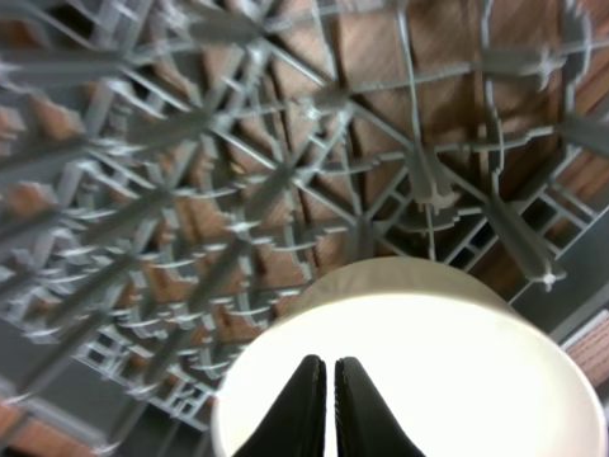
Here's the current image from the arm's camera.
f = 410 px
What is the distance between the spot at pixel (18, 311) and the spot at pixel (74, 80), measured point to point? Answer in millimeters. about 195 mm
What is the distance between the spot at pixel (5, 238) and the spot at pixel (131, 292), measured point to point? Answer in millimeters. about 81 mm
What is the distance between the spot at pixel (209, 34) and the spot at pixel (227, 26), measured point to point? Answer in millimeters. about 14 mm
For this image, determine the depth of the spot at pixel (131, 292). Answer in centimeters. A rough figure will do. about 28 cm
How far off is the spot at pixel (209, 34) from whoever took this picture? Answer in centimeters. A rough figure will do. about 15 cm
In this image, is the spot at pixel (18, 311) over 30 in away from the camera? no
